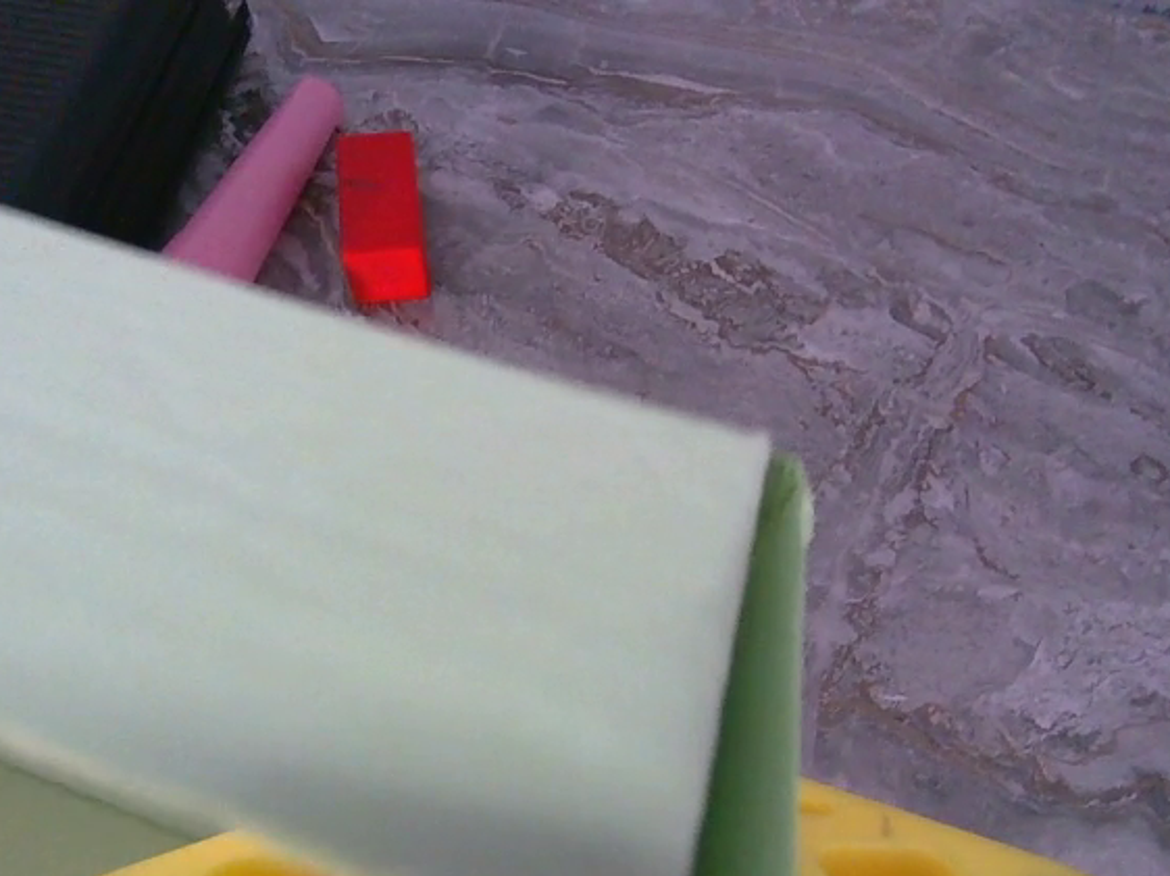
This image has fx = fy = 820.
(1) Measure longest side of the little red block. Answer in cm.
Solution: 6.6 cm, roughly.
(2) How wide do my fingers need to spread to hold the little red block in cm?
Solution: I'd put it at 3.0 cm.
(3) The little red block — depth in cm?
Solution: 30.2 cm or so.
